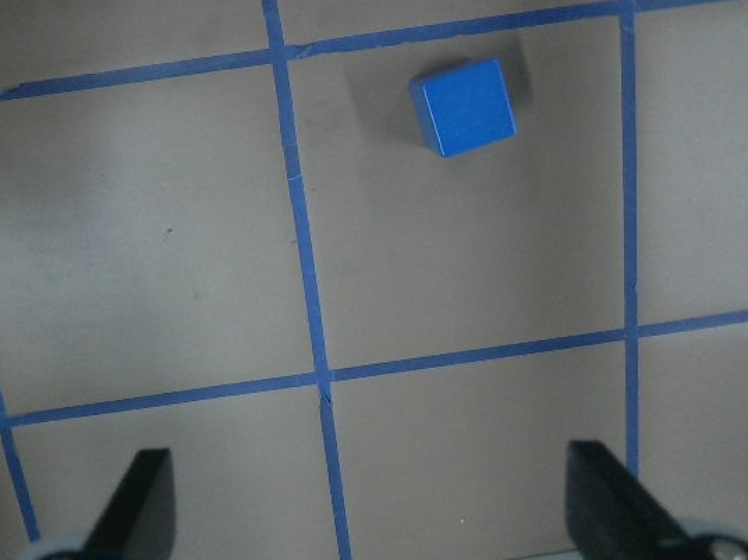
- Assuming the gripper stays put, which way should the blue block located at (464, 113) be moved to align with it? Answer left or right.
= left
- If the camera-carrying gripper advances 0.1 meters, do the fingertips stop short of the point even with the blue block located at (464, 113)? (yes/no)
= Yes
